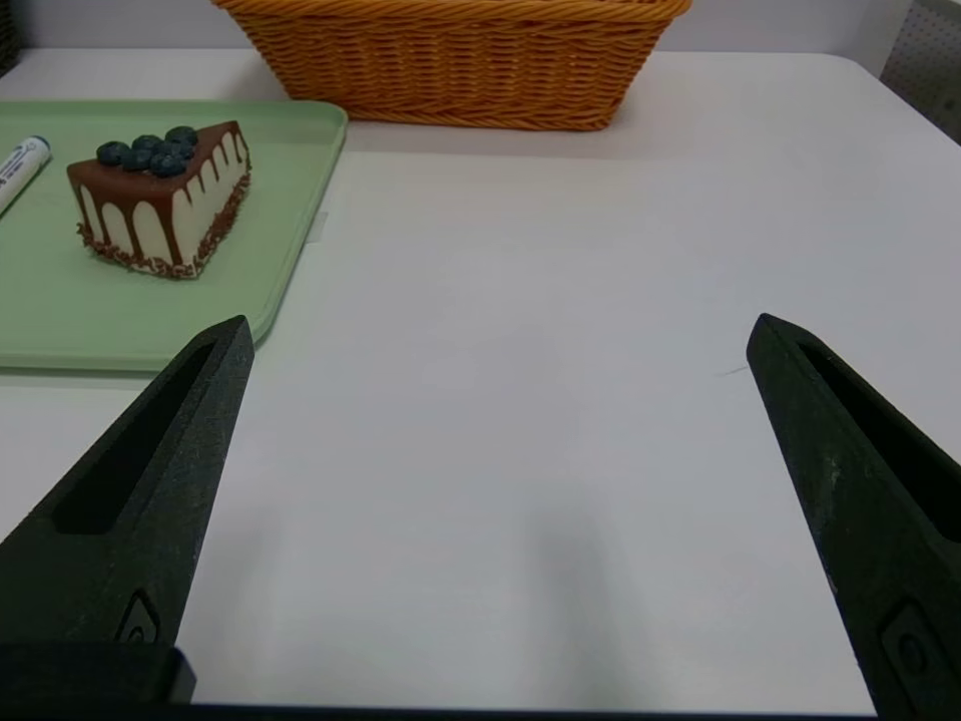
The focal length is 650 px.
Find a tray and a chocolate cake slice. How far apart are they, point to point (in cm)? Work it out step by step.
Tray: at (42, 308), depth ≈ 30.0 cm
Chocolate cake slice: at (158, 191), depth ≈ 28.7 cm
Difference across the image ≈ 7.9 cm
Depth difference = 30.0 - 28.7 = 1.3 cm
Total distance = sqrt(difference across the image^2 + depth difference^2) = sqrt(7.9^2 + 1.3^2) = 8.0 cm
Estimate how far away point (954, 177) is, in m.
0.386
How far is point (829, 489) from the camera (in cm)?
9.1
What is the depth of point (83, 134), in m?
0.442
